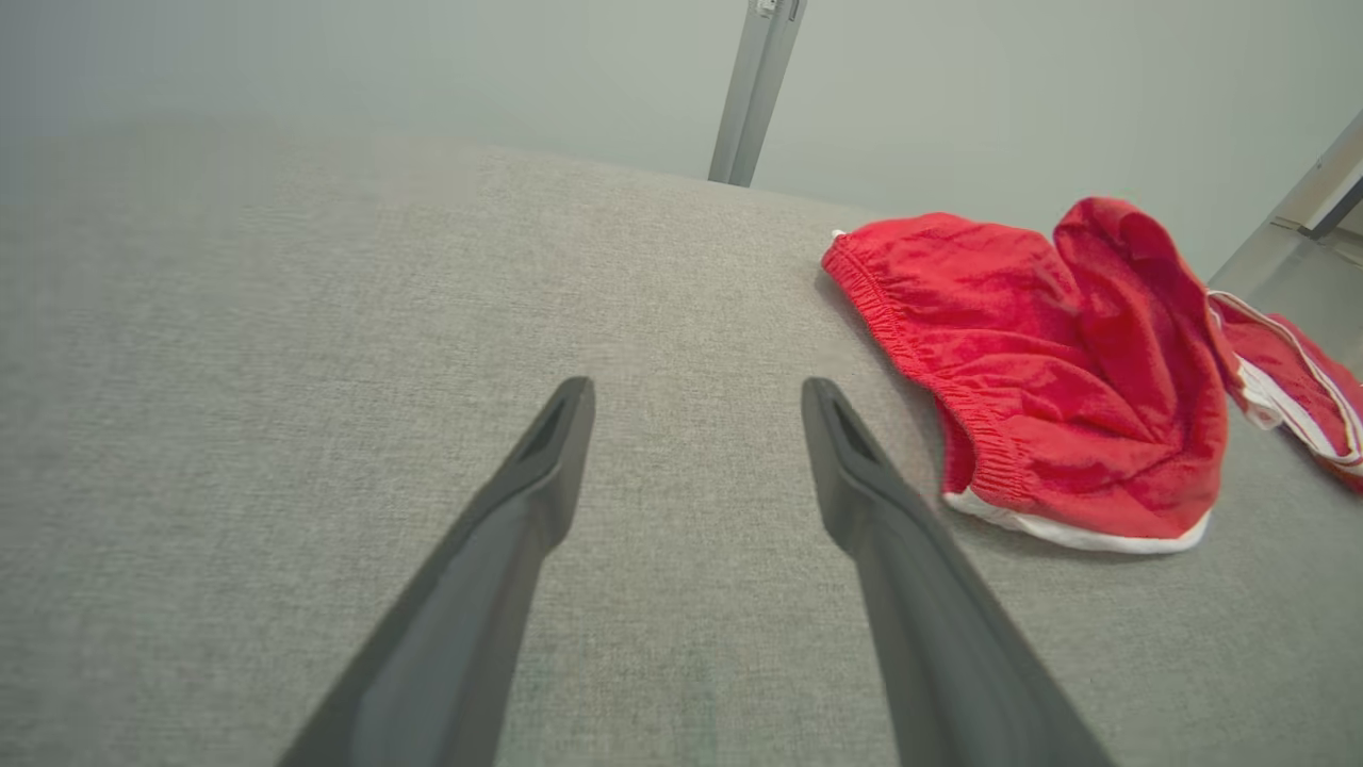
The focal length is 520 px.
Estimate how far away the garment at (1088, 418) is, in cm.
26.1
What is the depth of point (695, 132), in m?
0.711
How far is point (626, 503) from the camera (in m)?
0.189
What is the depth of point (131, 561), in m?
0.142
